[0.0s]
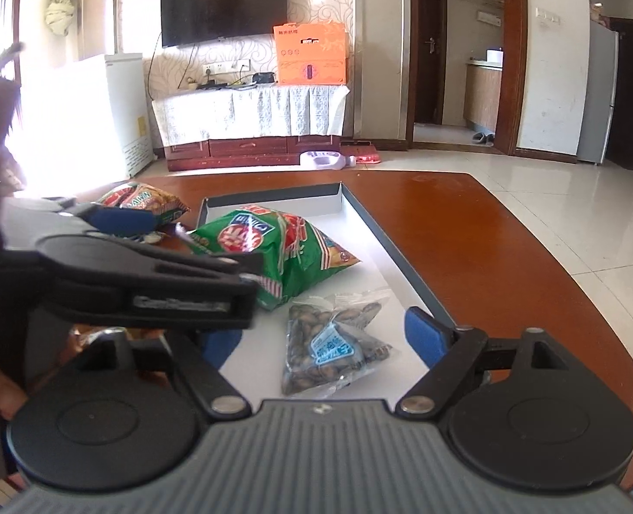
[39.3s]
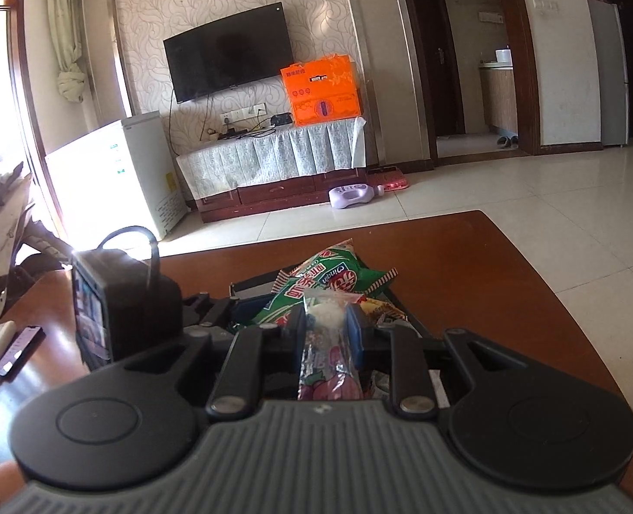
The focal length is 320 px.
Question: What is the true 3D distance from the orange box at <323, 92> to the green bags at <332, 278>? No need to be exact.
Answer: Around 1650 mm.

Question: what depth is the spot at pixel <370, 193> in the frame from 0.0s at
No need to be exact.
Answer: Around 467 mm.

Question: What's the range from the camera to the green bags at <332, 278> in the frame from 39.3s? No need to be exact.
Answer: Around 326 mm.

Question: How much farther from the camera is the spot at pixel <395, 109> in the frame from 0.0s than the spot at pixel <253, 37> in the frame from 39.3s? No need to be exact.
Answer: 311 mm.

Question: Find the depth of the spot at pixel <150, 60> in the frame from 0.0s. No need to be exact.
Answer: Around 1843 mm.

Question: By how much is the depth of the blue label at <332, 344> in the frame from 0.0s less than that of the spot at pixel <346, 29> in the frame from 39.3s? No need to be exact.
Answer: 1612 mm.

